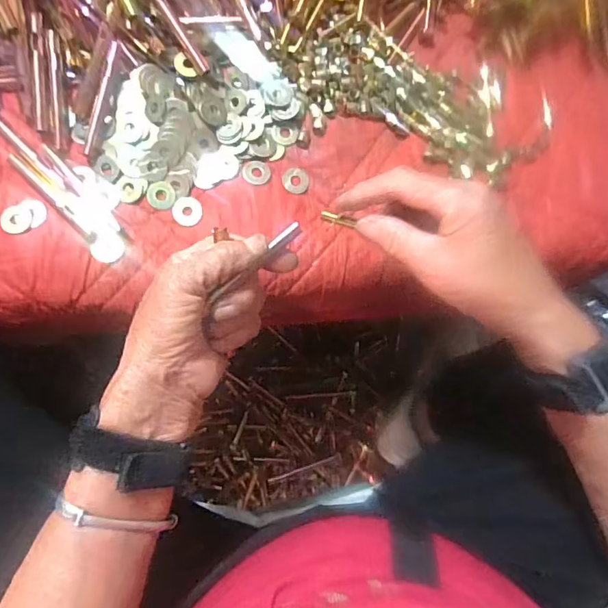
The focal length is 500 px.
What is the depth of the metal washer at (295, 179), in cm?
40.0
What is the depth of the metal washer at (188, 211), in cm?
38.4
